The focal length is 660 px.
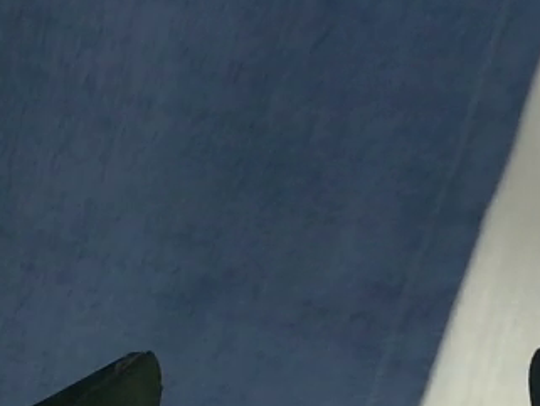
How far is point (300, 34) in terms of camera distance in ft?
0.867

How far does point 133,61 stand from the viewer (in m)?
0.267

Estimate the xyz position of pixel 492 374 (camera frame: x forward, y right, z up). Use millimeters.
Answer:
(265, 94, -72)

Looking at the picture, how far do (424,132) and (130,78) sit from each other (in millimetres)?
117

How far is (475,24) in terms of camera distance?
26.2 cm

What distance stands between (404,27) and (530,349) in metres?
0.142

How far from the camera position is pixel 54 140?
269 mm

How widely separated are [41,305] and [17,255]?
0.022 meters

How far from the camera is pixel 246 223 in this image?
0.877ft

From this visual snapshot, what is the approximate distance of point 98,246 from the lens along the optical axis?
0.270 m

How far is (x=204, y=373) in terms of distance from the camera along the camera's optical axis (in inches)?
10.61

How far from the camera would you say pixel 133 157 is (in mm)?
268

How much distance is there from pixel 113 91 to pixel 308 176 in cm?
8.2

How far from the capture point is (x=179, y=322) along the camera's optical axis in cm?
26.9

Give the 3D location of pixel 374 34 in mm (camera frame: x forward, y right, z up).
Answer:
(263, 41, 65)

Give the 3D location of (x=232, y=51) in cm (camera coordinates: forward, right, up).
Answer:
(26.5, -1.4, 5.8)

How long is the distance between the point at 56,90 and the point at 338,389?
16.3 centimetres

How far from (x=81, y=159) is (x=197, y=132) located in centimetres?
4.7
